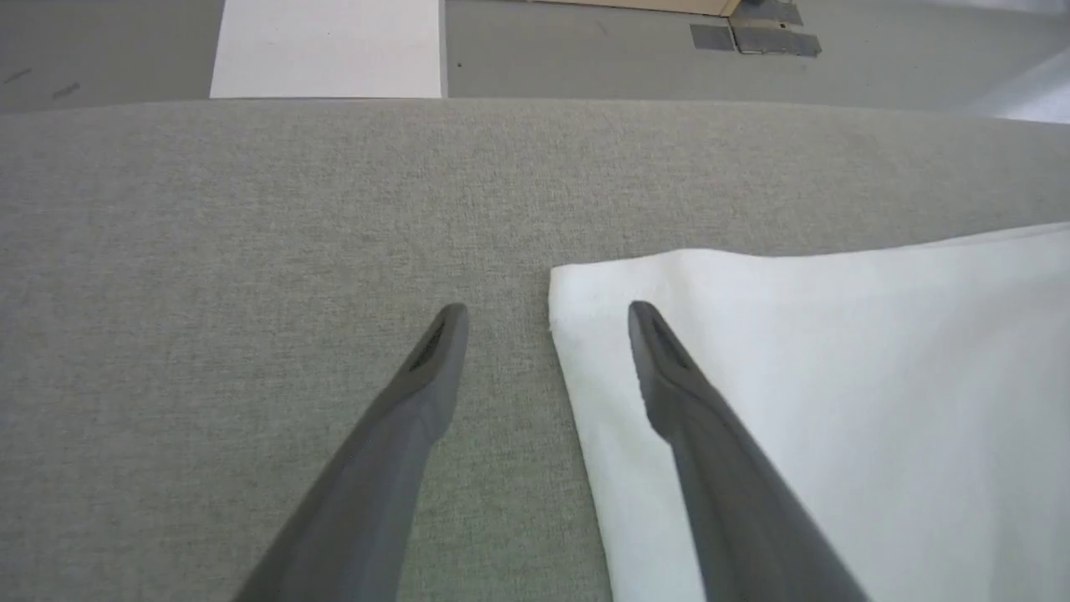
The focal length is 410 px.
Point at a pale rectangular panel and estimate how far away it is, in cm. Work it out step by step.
Position in the image: (327, 46)
Edge pixels: (216, 49), (445, 49)
Size in the image = 445 - 216 = 229 px
Actual size ≈ 23.5 cm
Depth = focal length × actual size / size in the image = 410 × 23.5 / 229 = 42.1 cm
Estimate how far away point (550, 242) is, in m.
0.168
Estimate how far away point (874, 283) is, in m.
0.173
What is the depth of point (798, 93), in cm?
65.1
